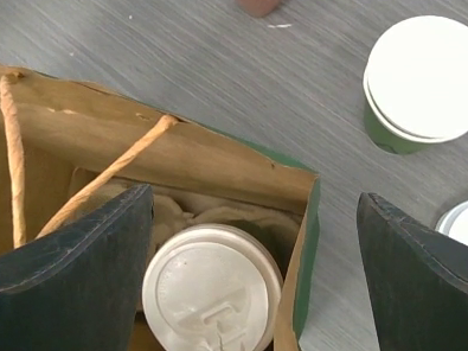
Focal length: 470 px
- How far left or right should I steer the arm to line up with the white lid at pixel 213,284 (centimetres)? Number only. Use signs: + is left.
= 2.6
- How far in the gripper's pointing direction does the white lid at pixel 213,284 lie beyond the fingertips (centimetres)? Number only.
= 3.4
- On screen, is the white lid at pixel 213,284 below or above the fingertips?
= below
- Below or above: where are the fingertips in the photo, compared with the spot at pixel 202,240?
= above
